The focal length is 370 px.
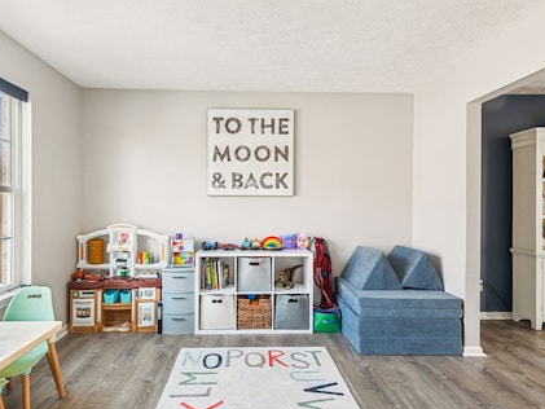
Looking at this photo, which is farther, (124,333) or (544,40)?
(124,333)

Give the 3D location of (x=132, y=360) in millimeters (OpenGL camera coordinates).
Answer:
(-1219, -1350, -3159)

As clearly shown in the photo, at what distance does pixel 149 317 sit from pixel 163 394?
1.40 meters

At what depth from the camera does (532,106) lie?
15.2ft

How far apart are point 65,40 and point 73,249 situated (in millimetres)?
2154

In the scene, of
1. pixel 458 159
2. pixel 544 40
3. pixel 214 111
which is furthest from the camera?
pixel 214 111

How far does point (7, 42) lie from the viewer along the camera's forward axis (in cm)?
276

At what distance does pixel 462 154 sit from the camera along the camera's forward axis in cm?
349

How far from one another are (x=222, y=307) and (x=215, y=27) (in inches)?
104

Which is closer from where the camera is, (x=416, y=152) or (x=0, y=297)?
(x=0, y=297)

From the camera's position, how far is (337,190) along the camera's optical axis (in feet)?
14.5

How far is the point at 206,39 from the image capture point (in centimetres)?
287

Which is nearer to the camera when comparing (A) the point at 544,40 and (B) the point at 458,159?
(A) the point at 544,40

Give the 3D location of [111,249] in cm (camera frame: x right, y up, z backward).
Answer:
(-179, -49, -402)

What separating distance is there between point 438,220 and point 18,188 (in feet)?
13.1

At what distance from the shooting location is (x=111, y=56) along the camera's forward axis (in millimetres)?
3191

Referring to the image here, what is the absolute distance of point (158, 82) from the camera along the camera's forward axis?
154 inches

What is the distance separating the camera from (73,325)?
3.78 m

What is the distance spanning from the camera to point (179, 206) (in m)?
4.25

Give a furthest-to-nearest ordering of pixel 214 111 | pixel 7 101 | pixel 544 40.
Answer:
1. pixel 214 111
2. pixel 7 101
3. pixel 544 40

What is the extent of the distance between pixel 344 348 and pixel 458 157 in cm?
207

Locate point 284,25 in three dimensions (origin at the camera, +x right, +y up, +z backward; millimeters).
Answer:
(74, 1278, -2658)

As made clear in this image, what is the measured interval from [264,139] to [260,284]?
1633mm
